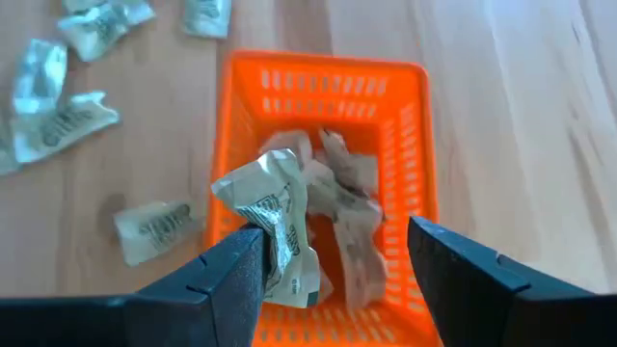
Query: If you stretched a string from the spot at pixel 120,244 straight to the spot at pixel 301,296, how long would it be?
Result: 14.2cm
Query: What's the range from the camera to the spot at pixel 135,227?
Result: 19.4cm
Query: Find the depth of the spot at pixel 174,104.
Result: 21.8cm
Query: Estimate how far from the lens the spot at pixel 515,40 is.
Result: 26.7cm
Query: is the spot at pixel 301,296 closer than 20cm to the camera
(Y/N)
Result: Y
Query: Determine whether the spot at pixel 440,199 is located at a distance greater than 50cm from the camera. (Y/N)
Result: N
